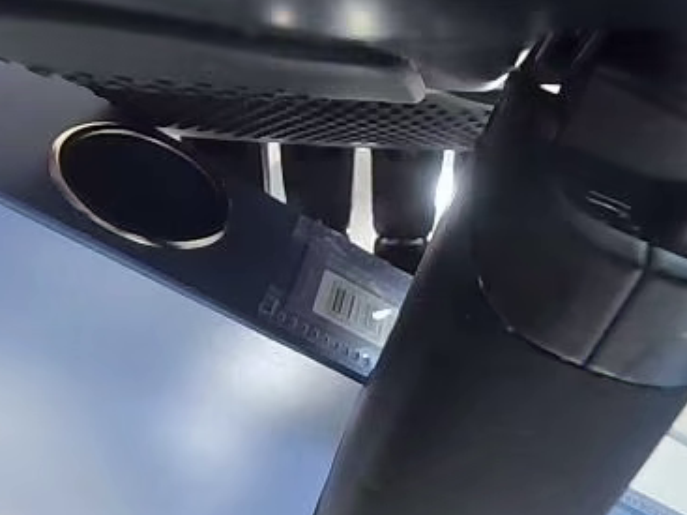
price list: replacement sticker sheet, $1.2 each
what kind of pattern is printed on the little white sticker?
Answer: looks like a barcode
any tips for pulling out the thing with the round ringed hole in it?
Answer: hook a fingertip into the hole and pull gently and straight.
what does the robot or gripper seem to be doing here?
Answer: it seems to be reaching for or holding a blue, binder-like item, though the view is too close to be sure.
Any idea how far the blue folder at pixel (19,375) is from point (156,152)? Use a full sentence.
Answer: Going straight from the blue folder at pixel (19,375) to point (156,152) covers 6.2 centimeters.
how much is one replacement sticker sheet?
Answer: $1.2 each
